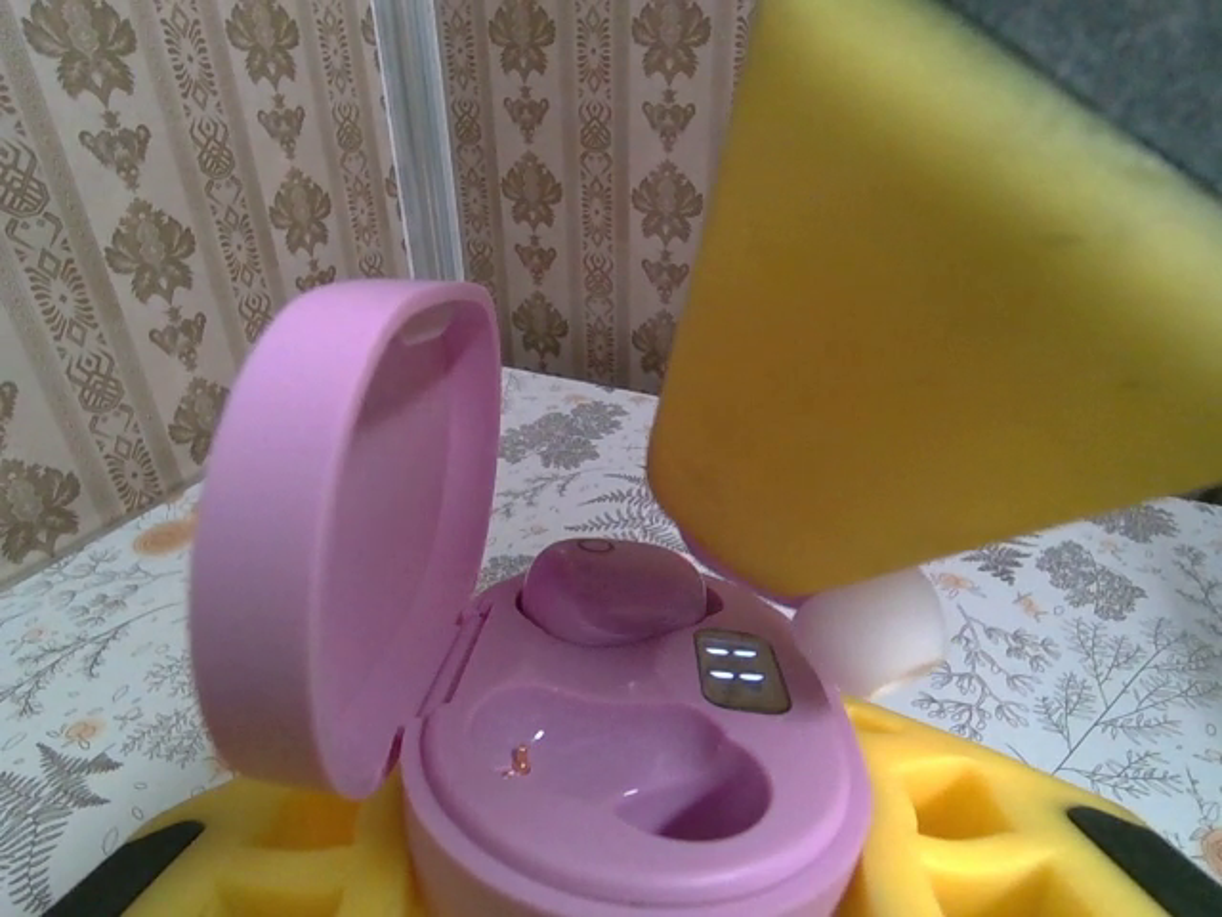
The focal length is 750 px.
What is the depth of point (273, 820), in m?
0.062
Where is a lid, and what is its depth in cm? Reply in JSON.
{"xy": [312, 644], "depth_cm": 4.3}
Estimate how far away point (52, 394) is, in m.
0.494
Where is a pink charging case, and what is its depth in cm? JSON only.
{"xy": [613, 734], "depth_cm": 6.3}
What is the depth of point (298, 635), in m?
0.042
